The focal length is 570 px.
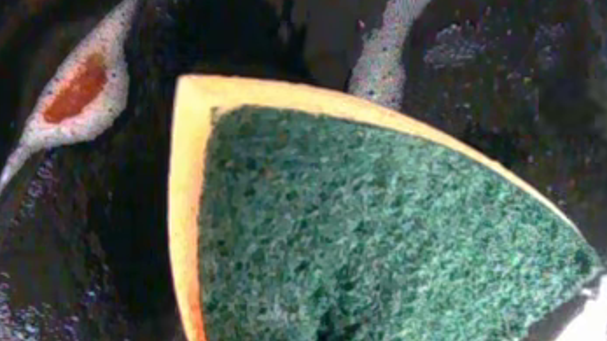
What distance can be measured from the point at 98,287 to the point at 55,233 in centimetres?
1.4

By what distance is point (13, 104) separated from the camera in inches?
4.30

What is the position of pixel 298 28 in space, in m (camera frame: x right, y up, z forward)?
(-0.001, 0.028, 0.115)

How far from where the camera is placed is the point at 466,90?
0.400 ft

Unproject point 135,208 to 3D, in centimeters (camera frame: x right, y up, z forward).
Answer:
(-3.4, -0.8, 11.6)

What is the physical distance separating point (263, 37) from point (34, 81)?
0.144ft

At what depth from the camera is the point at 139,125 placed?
0.113 m

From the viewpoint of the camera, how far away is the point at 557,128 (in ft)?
0.413

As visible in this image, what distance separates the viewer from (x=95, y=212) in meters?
0.115

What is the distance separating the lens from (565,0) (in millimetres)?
122

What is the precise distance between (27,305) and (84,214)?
2.3cm

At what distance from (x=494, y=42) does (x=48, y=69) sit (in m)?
0.089

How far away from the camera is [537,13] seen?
12.1 centimetres

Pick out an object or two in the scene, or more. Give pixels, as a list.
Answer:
- green-yellow sponge [368,261]

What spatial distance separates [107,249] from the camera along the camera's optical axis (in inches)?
4.58
